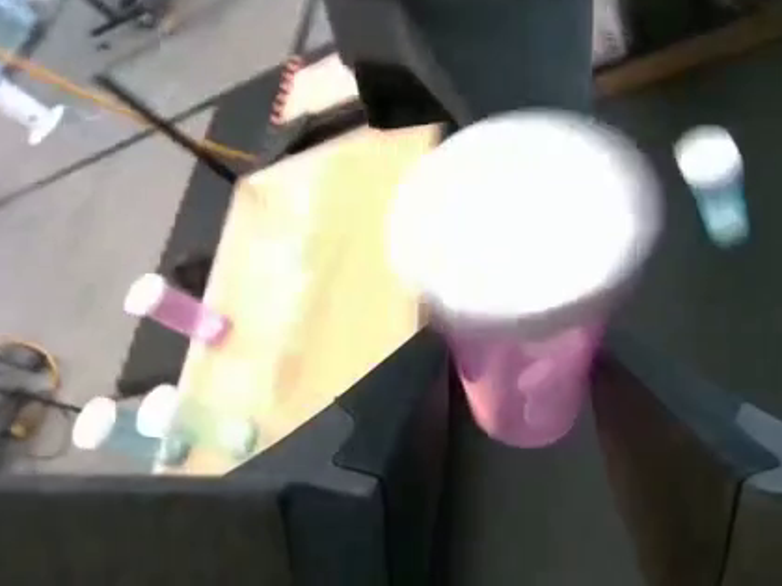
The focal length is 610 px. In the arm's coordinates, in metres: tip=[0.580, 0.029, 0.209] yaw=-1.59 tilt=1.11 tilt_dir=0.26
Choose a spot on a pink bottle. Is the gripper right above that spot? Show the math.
Pink bottle: at (525, 213)
Going straight down, the gripper lands at: (727, 576)
Gap right in the picture ≈ 0.019 m (measured in the arm's xy plane; from this camera angle, the point appears left of the landing spot)
Gap up in the picture ≈ -0.006 m (measured in the arm's xy plane; from this camera angle, the point appears above the landing spot)
Picture right, in the arm's axes = (cos(yaw), sin(yaw)) = (cos(-1.59), sin(-1.59)) = (-0.019, -1.000)
Picture up, in the arm's axes = (-sin(yaw), cos(yaw)) = (1.000, -0.019)
Move = gap right × picture right + gap up × picture up = 0.019 × (-0.019, -1.000) + (-0.006) × (1.000, -0.019) = (-0.006, -0.019) m
Goal = tip + move = (0.580, 0.029) + (-0.006, -0.019) = (0.574, 0.010) m
Length of the move = √((-0.006)² + (-0.019)²) = 0.01992 m
Lined up (within 0.02 m)? 0.01992 < 0.02, so yes
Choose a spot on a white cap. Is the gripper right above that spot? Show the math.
White cap: at (99, 412)
Going straight down, the gripper lands at: (727, 576)
Gap right in the picture ≈ -0.293 m
Gap up in the picture ≈ 0.090 m
Picture right, in the arm's axes = (cos(yaw), sin(yaw)) = (cos(-1.59), sin(-1.59)) = (-0.019, -1.000)
Picture up, in the arm's axes = (-sin(yaw), cos(yaw)) = (1.000, -0.019)
Move = gap right × picture right + gap up × picture up = -0.293 × (-0.019, -1.000) + 0.090 × (1.000, -0.019) = (0.096, 0.291) m
Goal = tip + move = (0.580, 0.029) + (0.096, 0.291) = (0.676, 0.320) m
Length of the move = √(0.096² + 0.291²) = 0.306 m
Lined up (within 0.02 m)? 0.306 ≥ 0.02, so no
